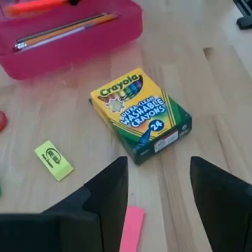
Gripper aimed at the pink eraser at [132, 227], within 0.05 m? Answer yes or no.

no

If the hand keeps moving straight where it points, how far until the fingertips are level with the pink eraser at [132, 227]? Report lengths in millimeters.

57

